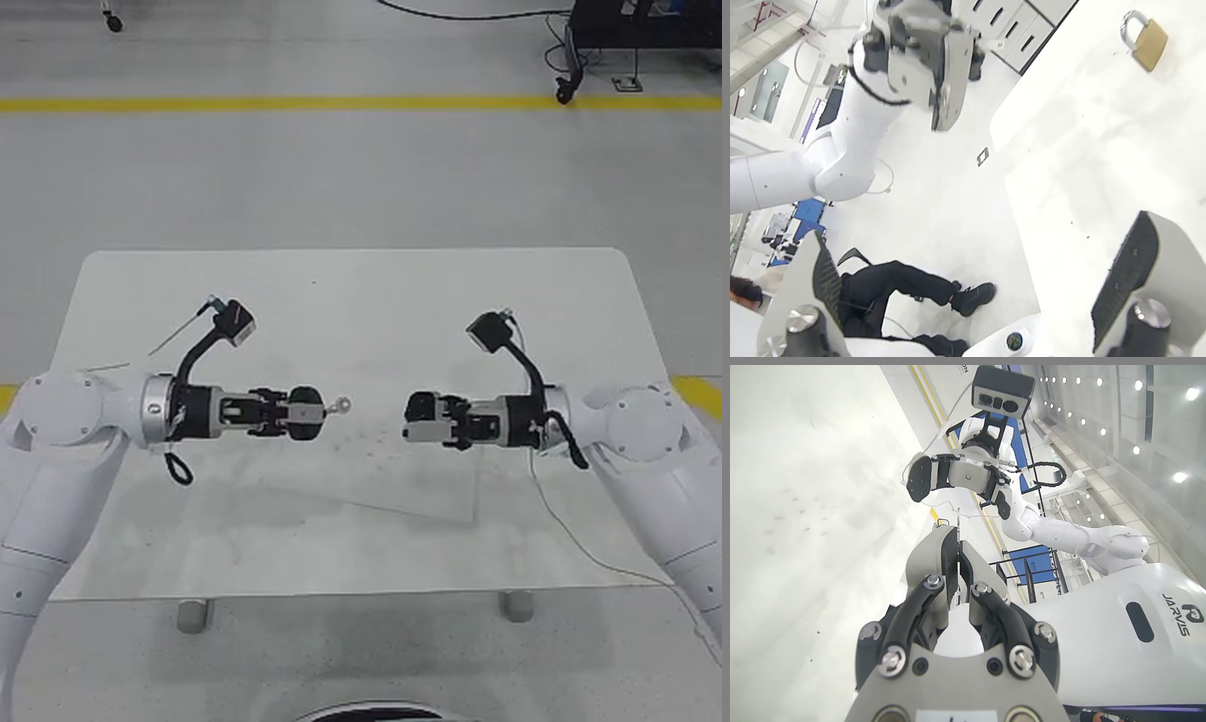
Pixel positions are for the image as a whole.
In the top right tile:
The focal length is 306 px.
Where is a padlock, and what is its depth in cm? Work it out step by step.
Pixel: (1147, 42)
Edge pixels: (1129, 51), (1159, 25)
Apparent span = √((1159 - 1129)² + (51 - 25)²) = 40 px
True span ≈ 4.4 cm
Depth = focal length × true span / apparent span = 306 × 4.4 / 40 = 33.7 cm
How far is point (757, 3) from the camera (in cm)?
482.8
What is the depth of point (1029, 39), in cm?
231.5
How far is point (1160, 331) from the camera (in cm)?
6.7
